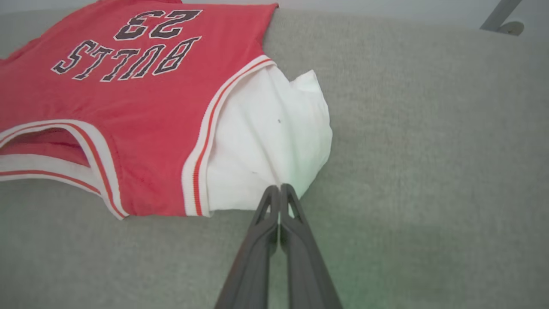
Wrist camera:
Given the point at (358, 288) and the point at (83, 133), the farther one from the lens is the point at (83, 133).
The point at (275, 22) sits 25.2 cm from the camera.
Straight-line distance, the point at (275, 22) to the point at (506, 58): 25.8 cm.
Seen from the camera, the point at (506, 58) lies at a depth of 21.3 cm.
